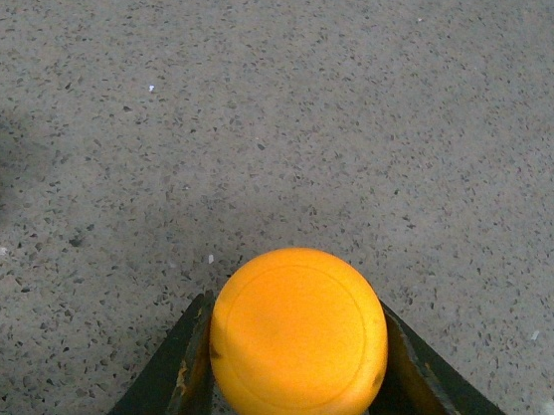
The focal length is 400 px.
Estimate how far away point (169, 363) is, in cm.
7.2
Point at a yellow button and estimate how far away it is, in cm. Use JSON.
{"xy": [299, 331], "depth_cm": 7.9}
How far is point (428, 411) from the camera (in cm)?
6.7
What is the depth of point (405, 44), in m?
0.238
